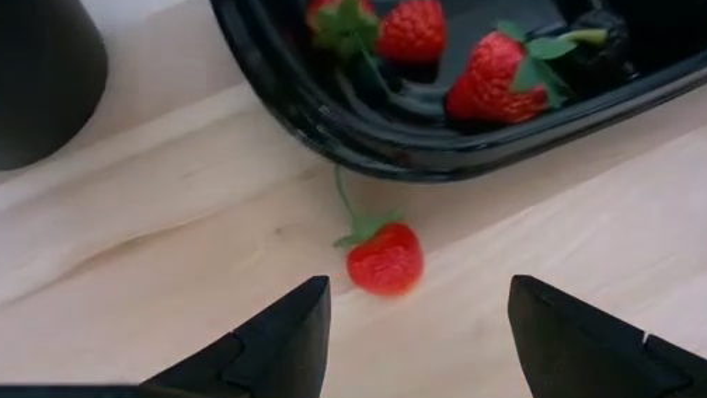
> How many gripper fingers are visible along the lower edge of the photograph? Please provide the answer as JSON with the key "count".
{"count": 2}
> The black tray near column 476, row 149 and point column 418, row 390: which is further from the camera? Tell me briefly.
Point column 418, row 390 is the farther one.
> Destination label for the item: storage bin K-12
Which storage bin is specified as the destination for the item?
Storage bin K-12
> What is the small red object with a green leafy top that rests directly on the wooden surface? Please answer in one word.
Strawberry
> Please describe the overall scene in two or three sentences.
A pale wooden surface is viewed from above, with a glossy black container holding red strawberries near the top of the image. Another strawberry lies on the wood outside the container, between the tips of two dark gripper fingers. Part of a dark, rounded object is visible in the upper left corner.
